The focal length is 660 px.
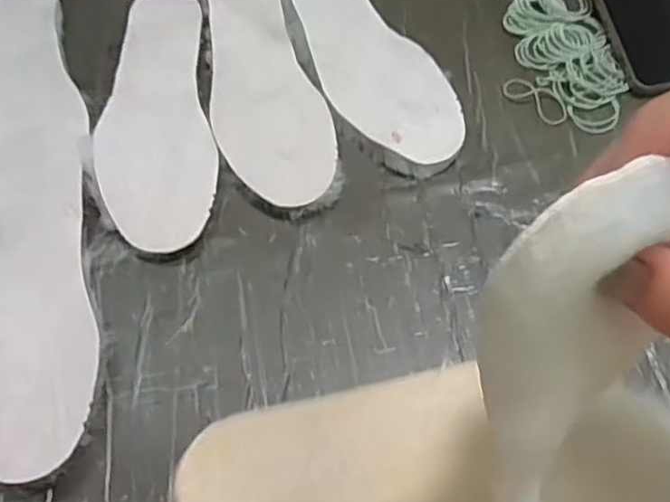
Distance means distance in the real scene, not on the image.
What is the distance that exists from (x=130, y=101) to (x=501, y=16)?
0.334m

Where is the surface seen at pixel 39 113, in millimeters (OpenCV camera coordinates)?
(-241, -112, 556)

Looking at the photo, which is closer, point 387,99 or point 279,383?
point 279,383

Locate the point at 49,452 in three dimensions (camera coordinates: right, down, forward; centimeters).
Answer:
(-17.8, 12.6, 41.1)

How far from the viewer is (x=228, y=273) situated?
496 millimetres

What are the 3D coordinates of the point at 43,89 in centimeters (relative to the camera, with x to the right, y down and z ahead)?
(-24.5, -13.6, 57.3)

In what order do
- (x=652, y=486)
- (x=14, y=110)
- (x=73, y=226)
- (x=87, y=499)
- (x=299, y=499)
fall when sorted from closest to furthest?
(x=652, y=486), (x=299, y=499), (x=87, y=499), (x=73, y=226), (x=14, y=110)

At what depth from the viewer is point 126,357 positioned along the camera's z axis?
0.462m

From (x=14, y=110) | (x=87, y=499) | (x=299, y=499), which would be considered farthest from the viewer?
(x=14, y=110)

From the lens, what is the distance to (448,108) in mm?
542

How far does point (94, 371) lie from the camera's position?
1.446 feet

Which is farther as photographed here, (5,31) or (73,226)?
(5,31)

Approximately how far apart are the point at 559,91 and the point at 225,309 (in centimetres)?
33.1

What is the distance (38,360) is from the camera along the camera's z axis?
17.33 inches

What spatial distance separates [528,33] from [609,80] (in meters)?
0.086

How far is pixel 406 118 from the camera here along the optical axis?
1.781 feet

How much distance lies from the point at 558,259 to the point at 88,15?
2.002 ft

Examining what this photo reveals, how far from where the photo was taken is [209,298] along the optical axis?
48.7 centimetres

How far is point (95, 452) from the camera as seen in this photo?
42.9 cm

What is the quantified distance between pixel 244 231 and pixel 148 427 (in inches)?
6.35

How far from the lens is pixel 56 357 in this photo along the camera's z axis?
0.442 meters

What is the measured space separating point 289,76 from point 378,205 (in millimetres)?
145

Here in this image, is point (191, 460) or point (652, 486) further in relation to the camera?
point (191, 460)
